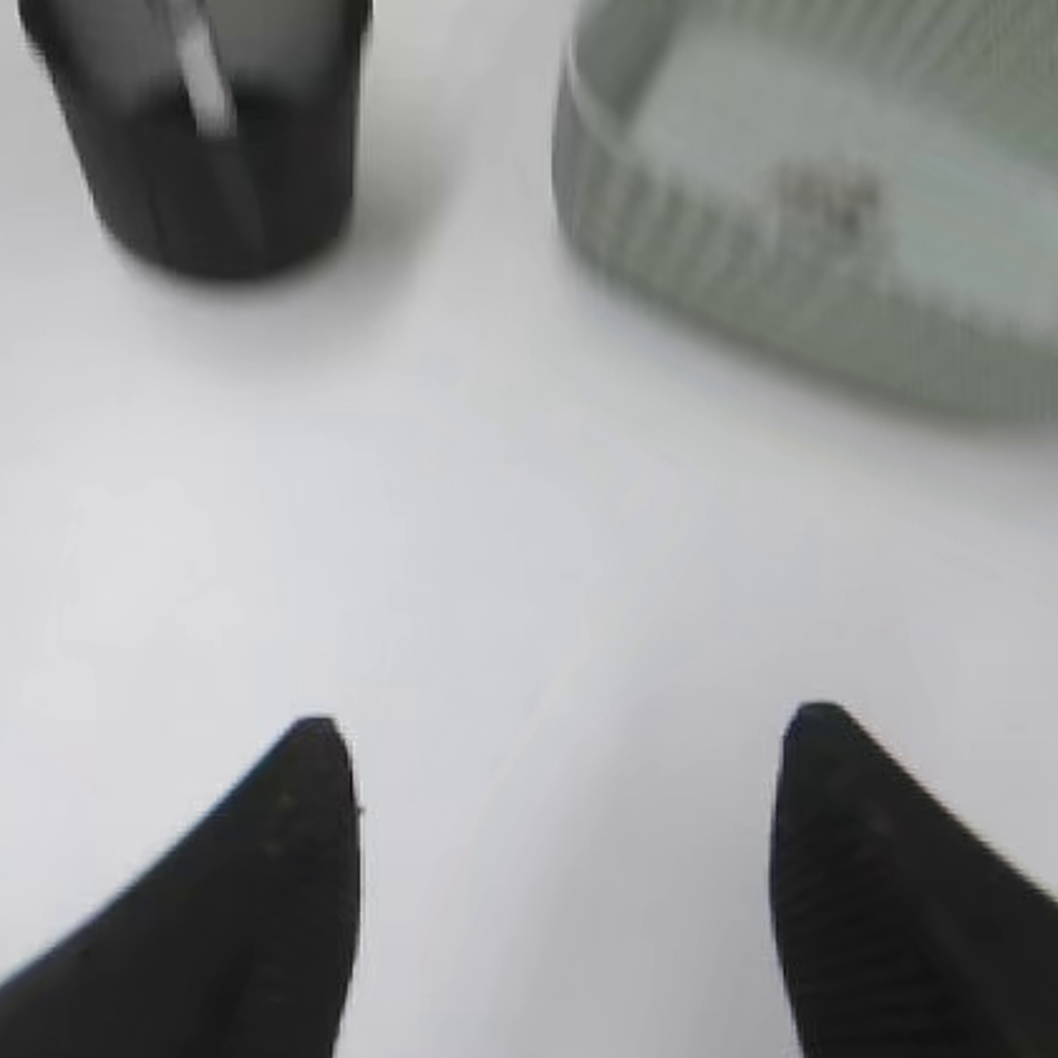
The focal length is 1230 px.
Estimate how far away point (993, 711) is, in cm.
37.5
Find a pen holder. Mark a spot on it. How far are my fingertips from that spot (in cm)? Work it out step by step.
Where the fingertips would meet: at (572, 812), depth ≈ 12.1 cm
Pen holder: at (207, 202), depth ≈ 33.0 cm
Forward = object depth − fingertip depth = 33.0 − 12.1 = 20.9 cm
Right of the fingertips ≈ -9.9 cm
Down from the fingertips ≈ -11.8 cm
Total distance = √(forward² + right² + down²) = √(20.9² + (-9.9)² + (-11.8)²) = 26.0 cm
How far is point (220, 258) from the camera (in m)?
0.347
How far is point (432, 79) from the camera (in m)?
0.386
